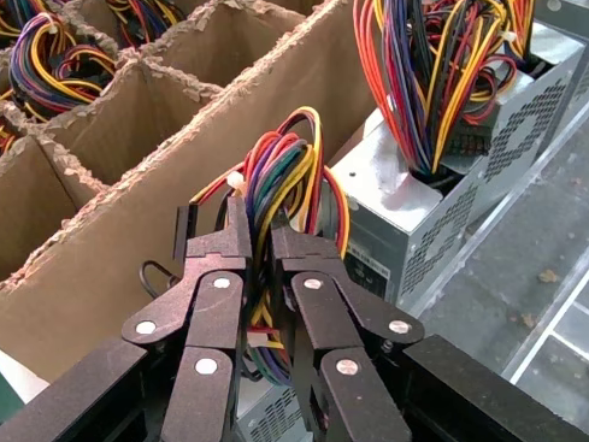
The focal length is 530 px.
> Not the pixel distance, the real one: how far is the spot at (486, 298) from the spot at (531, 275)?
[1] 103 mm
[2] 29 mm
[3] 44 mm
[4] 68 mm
[3]
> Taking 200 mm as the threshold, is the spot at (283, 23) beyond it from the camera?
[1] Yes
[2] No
[1]
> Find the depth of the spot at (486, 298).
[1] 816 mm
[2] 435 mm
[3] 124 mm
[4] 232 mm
[2]
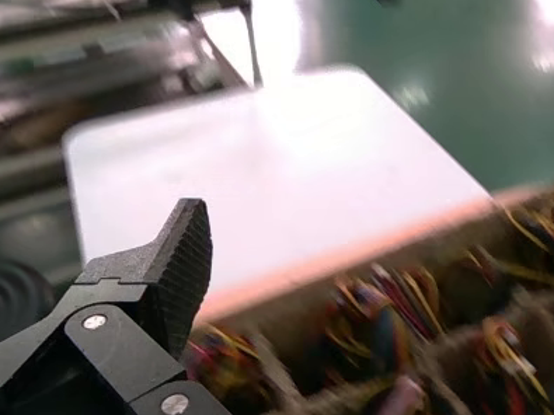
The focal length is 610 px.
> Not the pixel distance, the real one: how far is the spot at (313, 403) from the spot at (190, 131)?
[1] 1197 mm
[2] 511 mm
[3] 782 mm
[3]
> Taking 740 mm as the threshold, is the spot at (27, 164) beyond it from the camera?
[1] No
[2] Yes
[2]
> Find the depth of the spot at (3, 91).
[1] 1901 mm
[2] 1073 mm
[1]
